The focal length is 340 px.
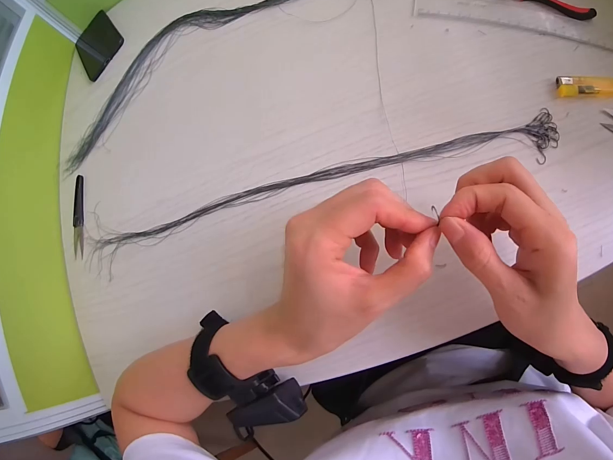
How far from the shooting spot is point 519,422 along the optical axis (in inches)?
6.99

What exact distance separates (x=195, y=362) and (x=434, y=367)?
10.73 inches

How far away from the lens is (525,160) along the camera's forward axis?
0.220 m

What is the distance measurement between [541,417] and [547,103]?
0.260m

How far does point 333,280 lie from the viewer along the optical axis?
0.173 metres

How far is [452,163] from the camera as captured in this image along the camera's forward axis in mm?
239

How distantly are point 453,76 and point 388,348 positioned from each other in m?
0.234

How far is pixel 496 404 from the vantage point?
0.206 meters

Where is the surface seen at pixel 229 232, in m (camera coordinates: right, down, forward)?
(-0.069, 0.003, 0.294)

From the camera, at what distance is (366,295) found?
0.574 ft

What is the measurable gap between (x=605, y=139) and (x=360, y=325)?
0.259 m

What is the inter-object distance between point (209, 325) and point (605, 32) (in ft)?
1.543

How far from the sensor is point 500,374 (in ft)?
1.031

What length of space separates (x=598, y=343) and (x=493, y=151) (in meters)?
0.182

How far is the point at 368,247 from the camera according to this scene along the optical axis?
21.9cm

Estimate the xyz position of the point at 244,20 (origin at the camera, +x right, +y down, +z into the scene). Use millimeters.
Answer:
(-83, -224, 316)

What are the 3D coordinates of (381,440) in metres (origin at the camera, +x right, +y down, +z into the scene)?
(0.046, 0.164, 0.218)

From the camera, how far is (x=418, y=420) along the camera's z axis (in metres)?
0.227
